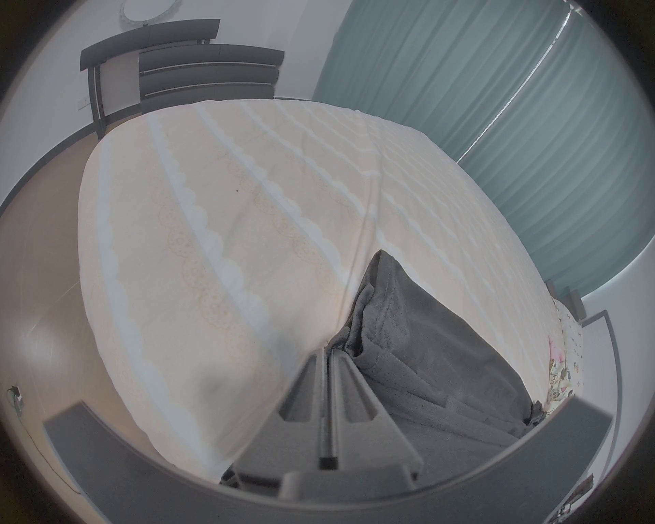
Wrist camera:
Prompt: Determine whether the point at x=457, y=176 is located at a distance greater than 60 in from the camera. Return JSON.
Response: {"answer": false}

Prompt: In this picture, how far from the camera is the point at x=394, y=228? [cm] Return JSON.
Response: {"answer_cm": 20.4}

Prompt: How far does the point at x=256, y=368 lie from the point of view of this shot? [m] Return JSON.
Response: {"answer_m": 0.088}

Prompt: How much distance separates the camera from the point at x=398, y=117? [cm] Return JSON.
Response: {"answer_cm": 122.5}

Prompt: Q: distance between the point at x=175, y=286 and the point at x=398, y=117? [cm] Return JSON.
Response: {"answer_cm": 186.8}

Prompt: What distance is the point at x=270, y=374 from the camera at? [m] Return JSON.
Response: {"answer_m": 0.090}

